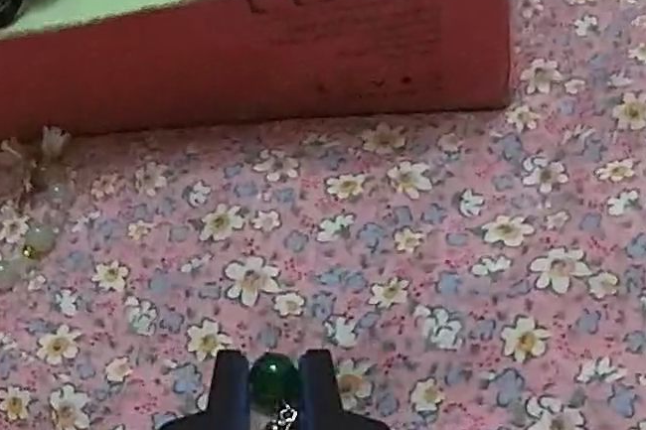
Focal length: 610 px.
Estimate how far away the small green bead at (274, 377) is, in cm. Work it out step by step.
Physical size ≈ 1.2 cm
Opposite edges: (274, 353), (274, 414)
Size in pixels = 414 − 353 = 61 px
Distance from the camera = focal length × physical size ÷ size in pixels = 610 × 1.2 ÷ 61 = 12.0 cm
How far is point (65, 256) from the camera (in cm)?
15.7
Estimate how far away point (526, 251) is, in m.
0.12
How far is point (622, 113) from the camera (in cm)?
13.5
